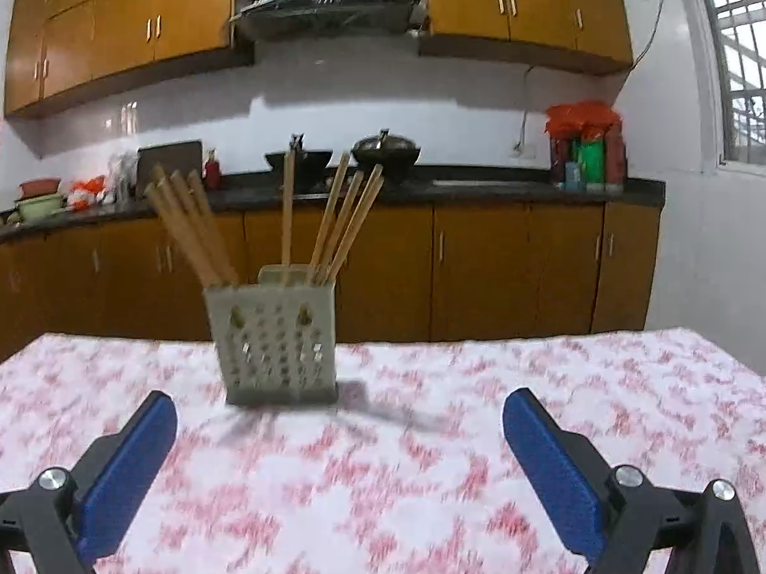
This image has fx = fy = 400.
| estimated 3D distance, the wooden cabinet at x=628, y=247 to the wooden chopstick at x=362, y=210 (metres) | 1.715 |
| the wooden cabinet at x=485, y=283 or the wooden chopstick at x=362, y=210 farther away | wooden cabinet |
